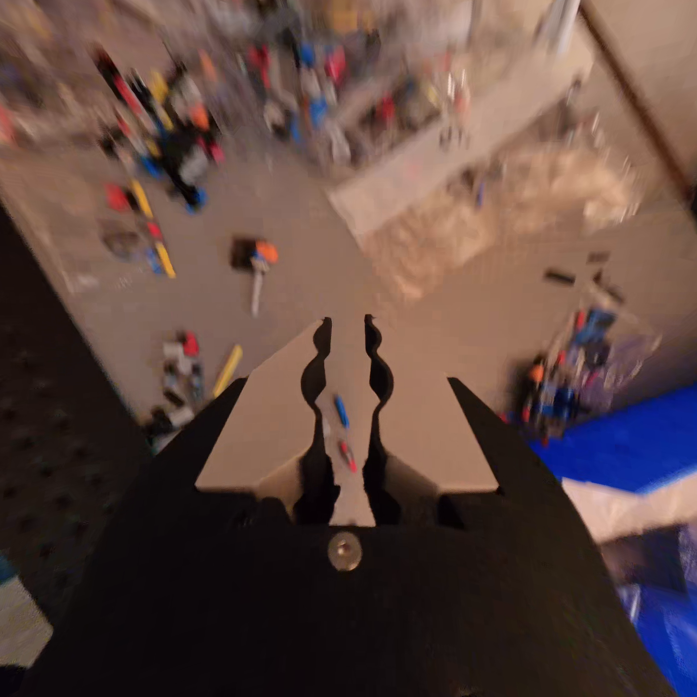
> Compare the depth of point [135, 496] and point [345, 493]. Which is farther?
Point [345, 493].
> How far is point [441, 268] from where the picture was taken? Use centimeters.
24.2 centimeters.
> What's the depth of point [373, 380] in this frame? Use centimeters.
11.0 centimeters.
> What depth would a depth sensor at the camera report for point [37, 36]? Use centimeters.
20.1 centimeters.
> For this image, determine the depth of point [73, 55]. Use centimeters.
20.7 centimeters.
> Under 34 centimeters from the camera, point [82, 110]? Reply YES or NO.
YES.
